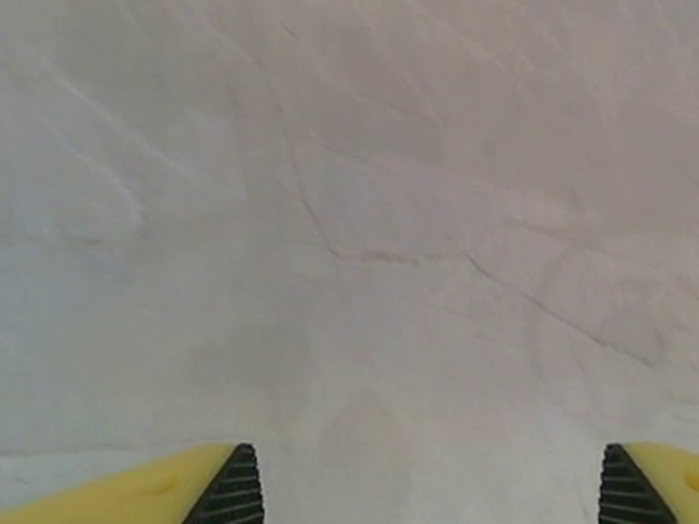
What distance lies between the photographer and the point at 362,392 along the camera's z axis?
0.20 metres

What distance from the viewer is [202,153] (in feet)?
0.66

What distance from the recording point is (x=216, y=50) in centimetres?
20.5

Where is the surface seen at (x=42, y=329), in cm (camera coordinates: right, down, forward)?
(-7.2, 1.5, 19.2)

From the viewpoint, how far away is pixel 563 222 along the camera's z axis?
0.21 meters

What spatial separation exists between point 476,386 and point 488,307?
0.068 feet

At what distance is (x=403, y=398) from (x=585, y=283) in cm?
5.9

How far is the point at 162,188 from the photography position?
0.653 ft

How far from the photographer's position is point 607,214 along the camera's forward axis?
0.21 metres

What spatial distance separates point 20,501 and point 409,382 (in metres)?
0.09

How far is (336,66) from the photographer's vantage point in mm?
209

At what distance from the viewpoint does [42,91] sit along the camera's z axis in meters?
0.20

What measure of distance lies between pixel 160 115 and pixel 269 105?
0.03 meters

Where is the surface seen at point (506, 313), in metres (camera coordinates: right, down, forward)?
(0.042, 0.014, 0.205)

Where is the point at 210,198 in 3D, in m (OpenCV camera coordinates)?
(-0.035, -0.016, 0.200)

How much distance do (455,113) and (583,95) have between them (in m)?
0.04

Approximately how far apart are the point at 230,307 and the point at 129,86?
0.205 ft

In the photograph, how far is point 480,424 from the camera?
0.659ft
